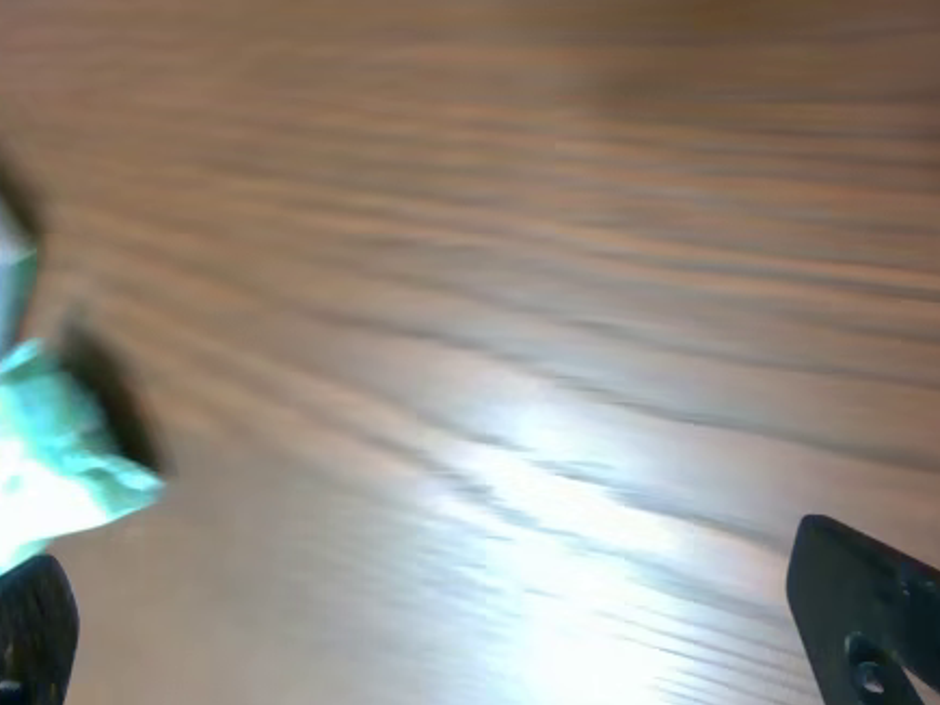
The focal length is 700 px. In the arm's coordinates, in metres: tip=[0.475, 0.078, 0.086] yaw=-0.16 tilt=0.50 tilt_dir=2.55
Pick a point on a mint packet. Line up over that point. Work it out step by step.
Mint packet: pixel (16, 476)
Spot straight below the gripper: (577, 407)
Error right in the picture ≈ -0.194 m
Error up in the picture ≈ -0.051 m
Picture right, in the arm's axes = (cos(yaw), sin(yaw)) = (cos(-0.16), sin(-0.16)) = (0.987, -0.159)
Picture up, in the arm's axes = (-sin(yaw), cos(yaw)) = (0.159, 0.987)
Move = error right × picture right + error up × picture up = -0.194 × (0.987, -0.159) + (-0.051) × (0.159, 0.987) = (-0.200, -0.019) m
New position = tip + move = (0.475, 0.078) + (-0.200, -0.019) = (0.275, 0.059) m
Distance to move = √((-0.200)² + (-0.019)²) = 0.201 m
Lined up before moving (within 0.02 m)? 0.201 ≥ 0.02, so no
